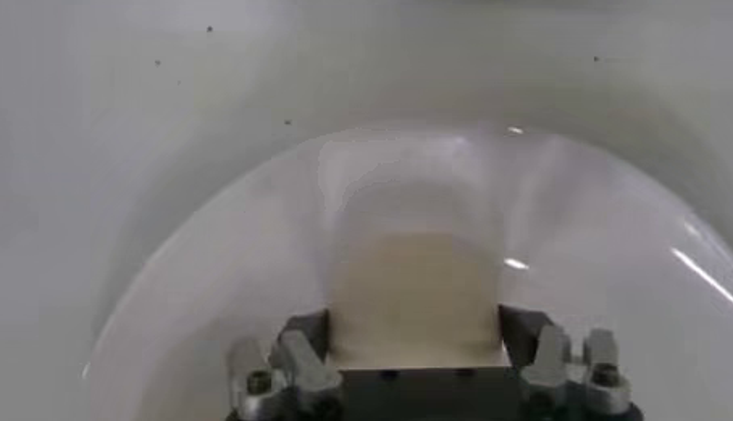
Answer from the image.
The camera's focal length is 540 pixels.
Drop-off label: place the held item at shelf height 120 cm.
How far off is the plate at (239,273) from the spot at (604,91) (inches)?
7.7 inches
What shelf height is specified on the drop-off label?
120 cm
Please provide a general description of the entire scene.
A gripper with dark and metallic parts extends from the bottom of the view, with a beige object between its jaws. Behind it is a large, glossy, round white dish that shows bright reflections. The dish rests on a pale grey surface with a few small dark specks.
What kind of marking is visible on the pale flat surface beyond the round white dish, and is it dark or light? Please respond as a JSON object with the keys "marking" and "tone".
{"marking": "small scattered specks", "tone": "dark"}
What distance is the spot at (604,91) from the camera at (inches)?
10.2 inches
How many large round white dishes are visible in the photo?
One dish.
